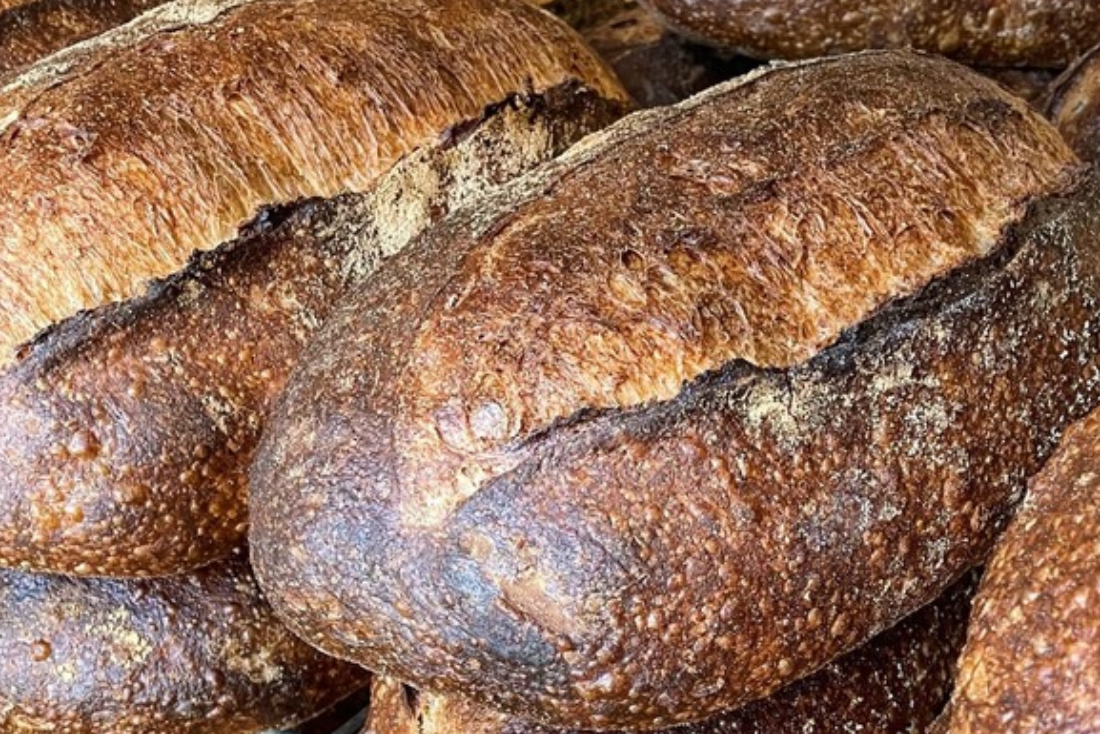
1. I'd like the distance from the camera to the stacked bread loaf at (694, 443). I need it in metres.
0.578
